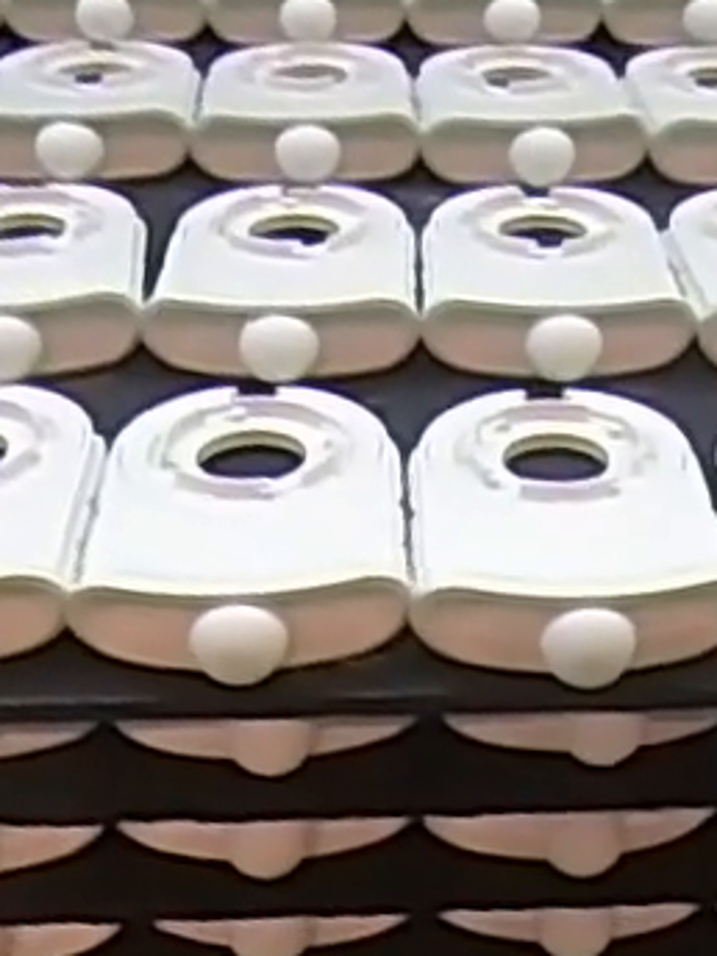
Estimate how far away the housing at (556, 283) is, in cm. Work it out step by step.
Edges: (421, 317), (692, 317)
Physical size ≈ 6.2 cm
Size in pixels = 692 − 421 = 271 px
Focal length ≈ 1720 px
Depth = focal length × physical size ÷ size in pixels = 1720 × 6.2 ÷ 271 = 39.4 cm
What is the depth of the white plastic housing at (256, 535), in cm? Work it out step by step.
Edges: (66, 607), (407, 605)
Physical size ≈ 6.4 cm
Size in pixels = √((407 − 66)² + (607 − 605)²) = 341 px
Depth = focal length × physical size ÷ size in pixels = 1720 × 6.4 ÷ 341 = 32.3 cm
